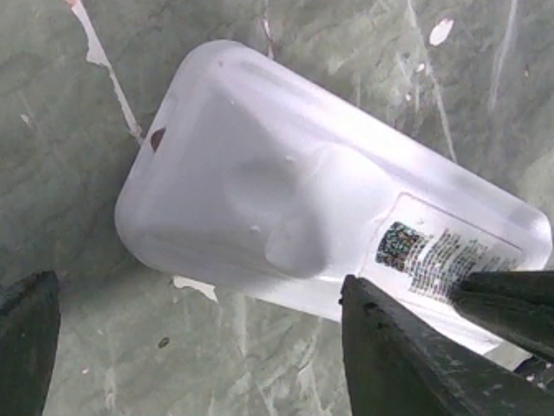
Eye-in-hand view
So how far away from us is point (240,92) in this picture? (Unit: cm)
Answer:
approximately 13.7 cm
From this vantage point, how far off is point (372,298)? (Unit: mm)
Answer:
approximately 128 mm
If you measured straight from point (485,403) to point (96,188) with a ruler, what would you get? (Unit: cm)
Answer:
approximately 9.4 cm
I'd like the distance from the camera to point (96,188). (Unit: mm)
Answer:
approximately 148 mm
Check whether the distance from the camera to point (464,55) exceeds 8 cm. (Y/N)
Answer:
Y
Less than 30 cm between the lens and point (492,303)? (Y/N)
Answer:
Y
